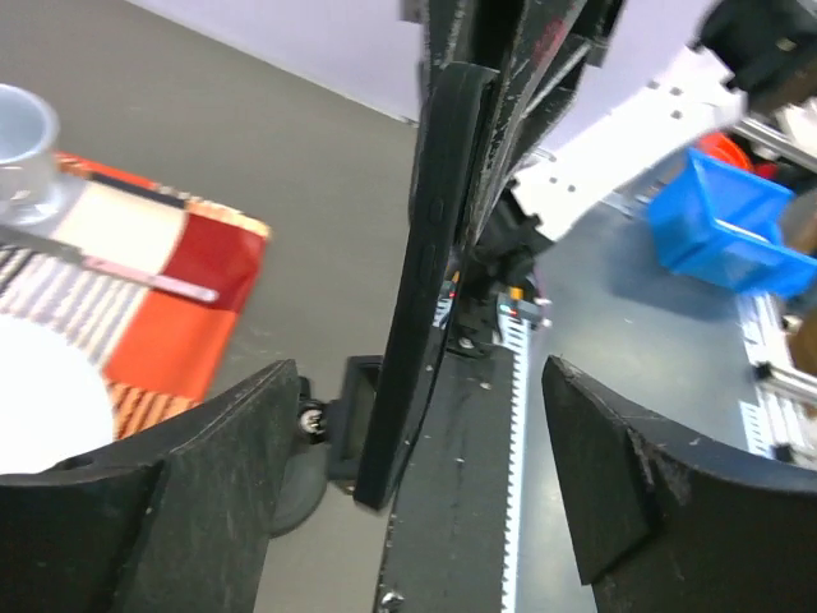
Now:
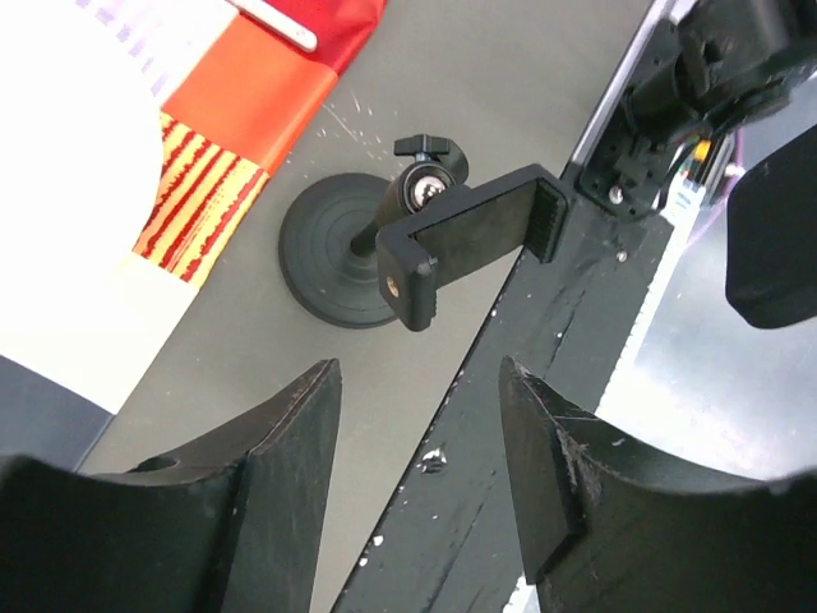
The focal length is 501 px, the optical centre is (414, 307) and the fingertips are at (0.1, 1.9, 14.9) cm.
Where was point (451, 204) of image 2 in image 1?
[342, 413]
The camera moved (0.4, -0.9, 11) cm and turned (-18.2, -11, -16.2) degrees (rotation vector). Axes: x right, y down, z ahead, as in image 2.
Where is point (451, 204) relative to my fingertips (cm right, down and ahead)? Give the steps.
In image 1: (342, 413)
Lens distortion: too large to triangulate
Depth ≈ 17.1 cm
Right of the camera = (x - centre x) · depth / focal length = (451 - 414) · 17.1 / 501 = 1.3 cm
Down from the camera = (y - centre y) · depth / focal length = (204 - 307) · 17.1 / 501 = -3.5 cm
From the fingertips = (right, down, depth) - fingertips = (1.3, -3.5, 17.1) - (0.1, 1.9, 14.9) = (1.2, -5.4, 2.2) cm
Between the fingers? no
